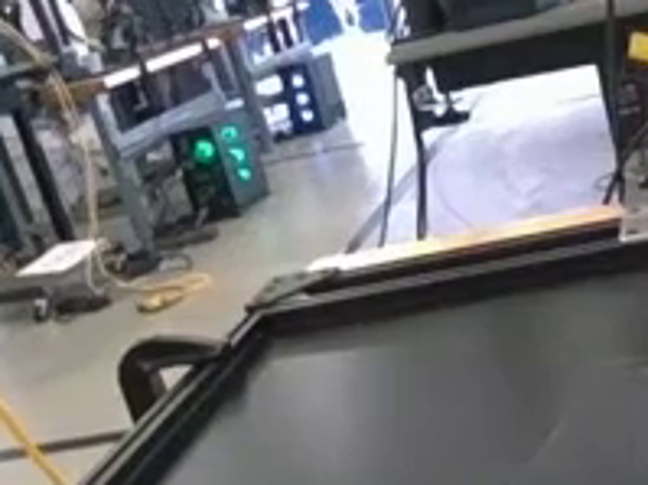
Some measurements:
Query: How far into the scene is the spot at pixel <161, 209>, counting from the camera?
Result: 527.9 centimetres
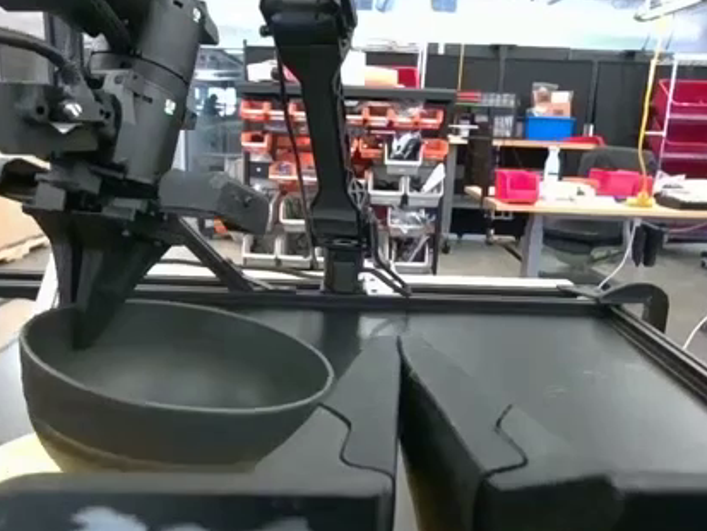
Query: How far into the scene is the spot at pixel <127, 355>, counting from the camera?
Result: 33.1 centimetres
